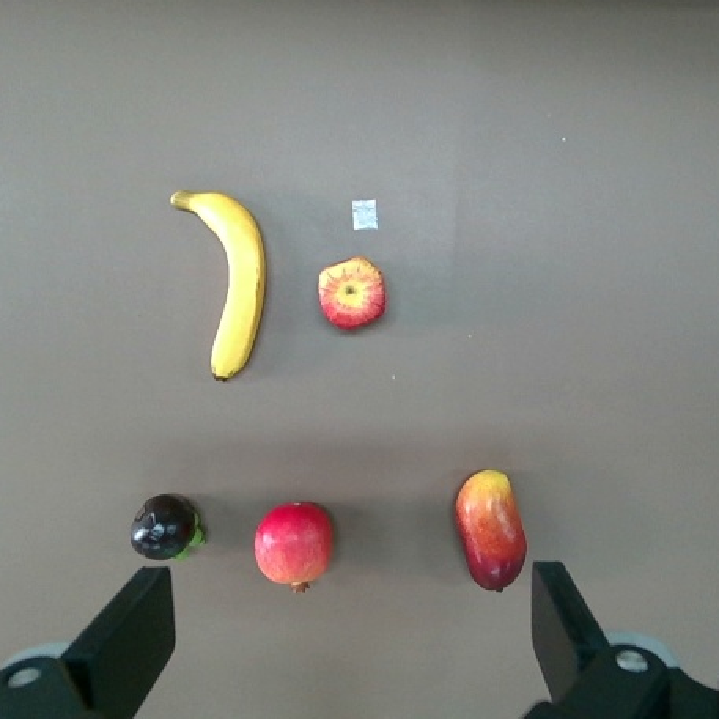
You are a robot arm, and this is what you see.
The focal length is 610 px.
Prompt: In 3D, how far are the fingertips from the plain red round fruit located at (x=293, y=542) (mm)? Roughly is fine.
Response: 441

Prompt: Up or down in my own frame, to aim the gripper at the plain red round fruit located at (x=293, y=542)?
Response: down

